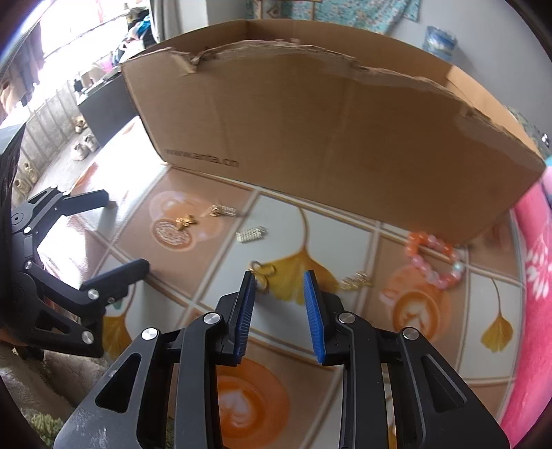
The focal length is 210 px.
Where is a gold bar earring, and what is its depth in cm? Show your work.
Pixel: (225, 210)
Endpoints: (209, 210), (236, 211)
Size in the image = √((236 - 209)² + (211 - 210)²) = 27 px
True size ≈ 2.0 cm
Distance from the camera = focal length · true size / size in the image = 210 · 2.0 / 27 = 15.6 cm
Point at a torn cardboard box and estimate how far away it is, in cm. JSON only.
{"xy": [328, 139], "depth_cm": 10.6}
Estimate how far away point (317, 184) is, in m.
0.141
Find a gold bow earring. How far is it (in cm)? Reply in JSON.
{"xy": [186, 220], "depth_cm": 14.6}
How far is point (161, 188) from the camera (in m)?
0.162
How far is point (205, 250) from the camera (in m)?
0.135
